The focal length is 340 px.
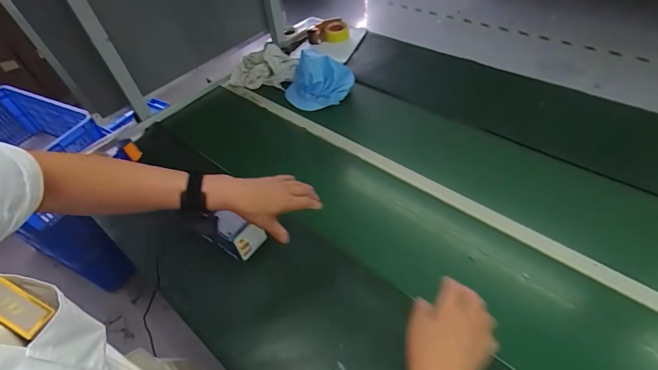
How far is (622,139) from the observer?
0.956m

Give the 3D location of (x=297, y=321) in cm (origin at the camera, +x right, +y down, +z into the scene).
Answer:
(-6.4, 27.4, 67.9)

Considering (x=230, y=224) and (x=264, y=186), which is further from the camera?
(x=230, y=224)

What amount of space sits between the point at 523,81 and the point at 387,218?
78.5cm

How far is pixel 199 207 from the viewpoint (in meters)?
0.501

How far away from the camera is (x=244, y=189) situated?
1.733ft

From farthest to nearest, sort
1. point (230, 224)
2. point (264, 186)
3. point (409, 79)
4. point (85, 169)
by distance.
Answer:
1. point (409, 79)
2. point (230, 224)
3. point (264, 186)
4. point (85, 169)

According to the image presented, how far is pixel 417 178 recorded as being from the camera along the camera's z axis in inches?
35.29

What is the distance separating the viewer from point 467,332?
43.2 centimetres

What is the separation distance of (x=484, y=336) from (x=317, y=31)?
4.629 ft

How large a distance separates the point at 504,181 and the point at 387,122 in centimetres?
40.5

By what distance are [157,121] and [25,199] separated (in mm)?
888

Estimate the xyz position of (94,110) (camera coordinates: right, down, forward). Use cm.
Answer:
(-74.9, -23.7, 107.5)

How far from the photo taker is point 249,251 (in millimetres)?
729

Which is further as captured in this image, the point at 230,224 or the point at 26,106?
the point at 26,106

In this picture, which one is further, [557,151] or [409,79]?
[409,79]

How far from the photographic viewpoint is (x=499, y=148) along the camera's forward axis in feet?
3.392

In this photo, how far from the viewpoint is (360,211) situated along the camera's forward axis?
105.7 cm

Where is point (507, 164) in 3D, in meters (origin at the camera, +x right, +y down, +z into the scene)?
(0.542, -0.063, 1.026)

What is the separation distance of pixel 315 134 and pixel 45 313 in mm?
825

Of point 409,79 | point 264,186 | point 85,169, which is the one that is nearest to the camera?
point 85,169

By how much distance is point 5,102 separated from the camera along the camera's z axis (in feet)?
5.429

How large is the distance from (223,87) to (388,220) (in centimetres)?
77.4
